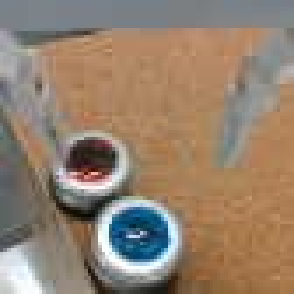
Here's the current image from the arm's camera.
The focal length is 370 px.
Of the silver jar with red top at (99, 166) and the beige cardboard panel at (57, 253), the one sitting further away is the beige cardboard panel.
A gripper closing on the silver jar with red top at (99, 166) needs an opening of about 62 millimeters.
